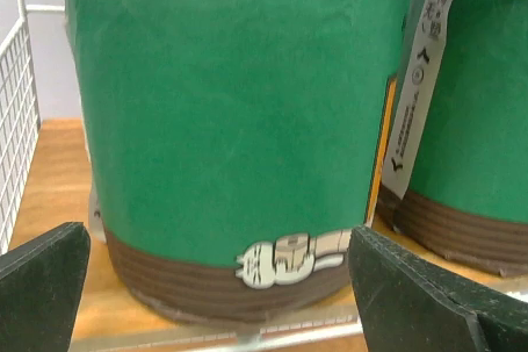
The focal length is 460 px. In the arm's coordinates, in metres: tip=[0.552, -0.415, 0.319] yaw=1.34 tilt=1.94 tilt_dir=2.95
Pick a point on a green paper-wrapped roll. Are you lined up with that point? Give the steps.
Green paper-wrapped roll: pixel (237, 47)
Spot straight below the gripper: (212, 238)
Offset right in the image ~ 0.001 m
Offset up in the image ~ 0.002 m
Image right, in the arm's axes = (cos(yaw), sin(yaw)) = (cos(1.34), sin(1.34)) = (0.229, 0.973)
Image up, in the arm's axes = (-sin(yaw), cos(yaw)) = (-0.973, 0.229)
Move = offset right * image right + offset up * image up = 0.001 * (0.229, 0.973) + 0.002 * (-0.973, 0.229) = (-0.002, 0.001) m
Goal = tip + move = (0.552, -0.415) + (-0.002, 0.001) = (0.550, -0.414) m
Distance to move = sqrt((-0.002)**2 + 0.001**2) = 0.002 m
Lined up (within 0.02 m)? 0.002 < 0.02, so yes
